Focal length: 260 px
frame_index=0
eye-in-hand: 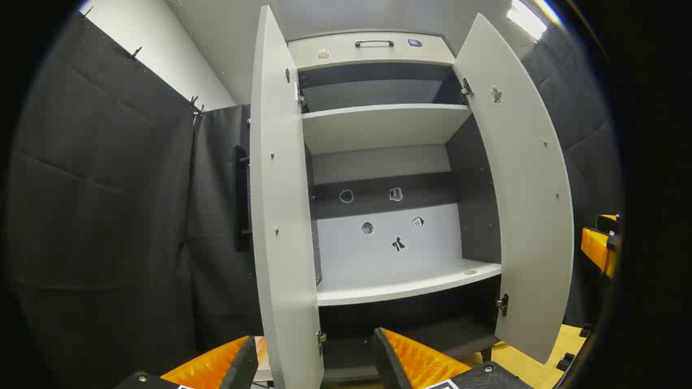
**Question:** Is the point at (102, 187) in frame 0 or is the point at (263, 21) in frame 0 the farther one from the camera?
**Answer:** The more distant is the point at (102, 187) in frame 0.

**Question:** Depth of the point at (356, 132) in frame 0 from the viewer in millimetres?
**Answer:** Its depth is about 678 millimetres.

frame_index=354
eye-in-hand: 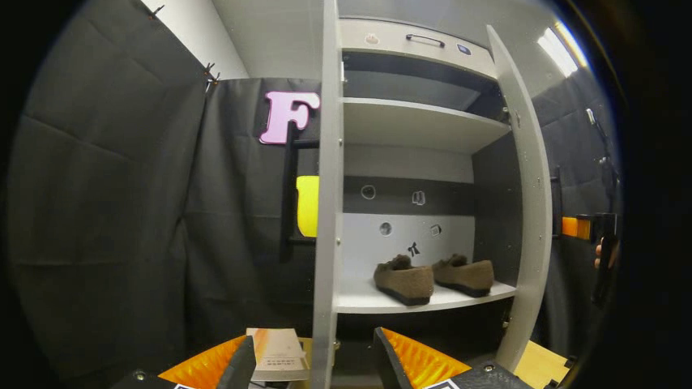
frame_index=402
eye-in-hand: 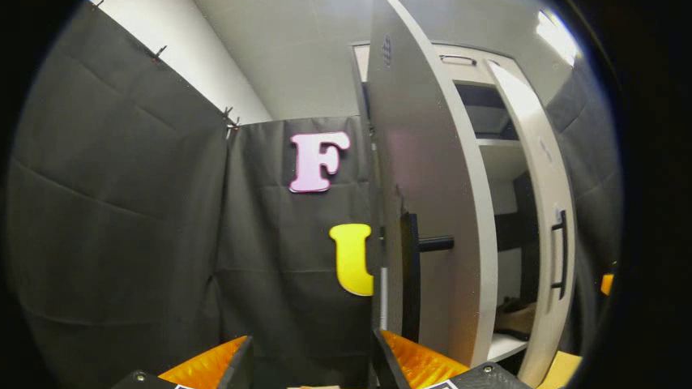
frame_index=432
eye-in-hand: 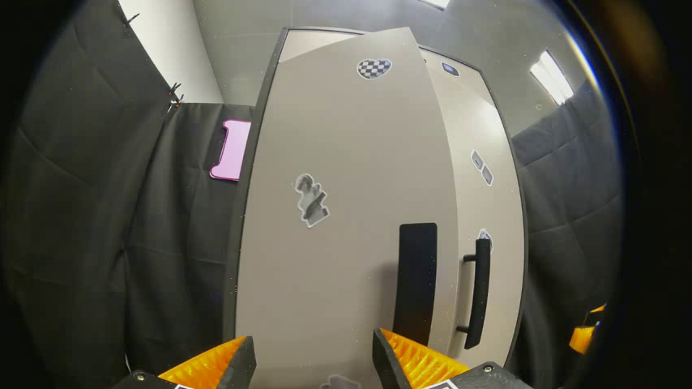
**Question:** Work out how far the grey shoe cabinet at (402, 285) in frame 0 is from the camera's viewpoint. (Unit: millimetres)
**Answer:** 535 millimetres or so.

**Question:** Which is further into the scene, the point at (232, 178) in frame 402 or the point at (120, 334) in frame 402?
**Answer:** The point at (232, 178) in frame 402 is further away.

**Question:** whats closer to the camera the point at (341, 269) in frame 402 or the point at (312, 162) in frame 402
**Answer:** The point at (341, 269) in frame 402, I think.

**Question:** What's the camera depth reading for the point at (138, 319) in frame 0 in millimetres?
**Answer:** The depth is 732 millimetres.

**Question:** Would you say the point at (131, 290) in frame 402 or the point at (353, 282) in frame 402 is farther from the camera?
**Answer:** The point at (353, 282) in frame 402, it's more distant.

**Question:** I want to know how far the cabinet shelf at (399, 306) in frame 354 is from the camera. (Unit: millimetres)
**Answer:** It's about 438 millimetres away.

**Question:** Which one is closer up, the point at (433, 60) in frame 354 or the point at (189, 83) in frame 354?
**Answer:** It's the point at (433, 60) in frame 354.

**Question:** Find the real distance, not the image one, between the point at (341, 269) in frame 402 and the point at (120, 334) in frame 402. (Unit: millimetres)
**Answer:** That's roughly 961 millimetres.

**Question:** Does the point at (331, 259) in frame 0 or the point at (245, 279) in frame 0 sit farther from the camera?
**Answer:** The point at (245, 279) in frame 0 is further away.

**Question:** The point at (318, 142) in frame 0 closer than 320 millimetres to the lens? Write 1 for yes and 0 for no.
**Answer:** 0

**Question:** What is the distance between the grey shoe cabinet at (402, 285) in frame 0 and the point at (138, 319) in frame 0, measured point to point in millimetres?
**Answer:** Looks like 1122 millimetres.

